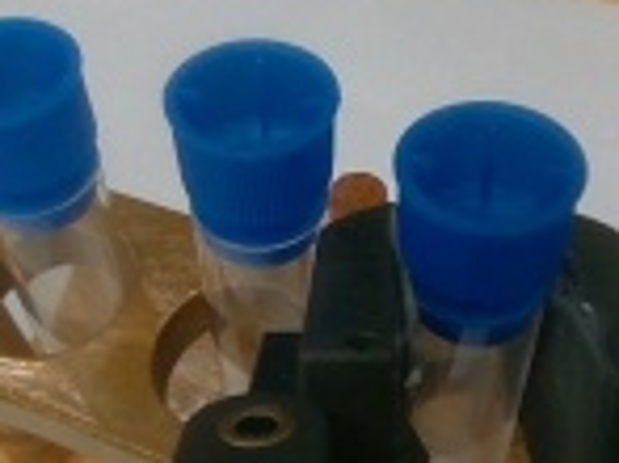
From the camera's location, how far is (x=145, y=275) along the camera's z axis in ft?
0.409

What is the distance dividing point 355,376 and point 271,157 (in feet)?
0.074

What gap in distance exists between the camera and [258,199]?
0.087m

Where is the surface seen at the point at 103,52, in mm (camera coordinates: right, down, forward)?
(-63, -55, 290)

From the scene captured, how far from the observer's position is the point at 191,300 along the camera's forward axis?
0.400ft

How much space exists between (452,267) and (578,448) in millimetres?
20

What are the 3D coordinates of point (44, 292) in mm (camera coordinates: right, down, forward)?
(-32, 7, 113)

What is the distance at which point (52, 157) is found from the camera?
3.73 inches

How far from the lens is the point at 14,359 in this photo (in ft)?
0.390

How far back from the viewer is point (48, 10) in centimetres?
30.5

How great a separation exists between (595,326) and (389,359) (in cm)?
1.9

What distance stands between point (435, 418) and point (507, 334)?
12 mm

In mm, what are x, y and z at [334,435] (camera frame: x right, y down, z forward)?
(2, 17, 74)

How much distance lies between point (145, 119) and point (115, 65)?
2.7 cm

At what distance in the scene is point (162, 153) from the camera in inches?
10.21

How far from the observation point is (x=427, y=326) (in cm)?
8.2

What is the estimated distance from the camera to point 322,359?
0.072 m
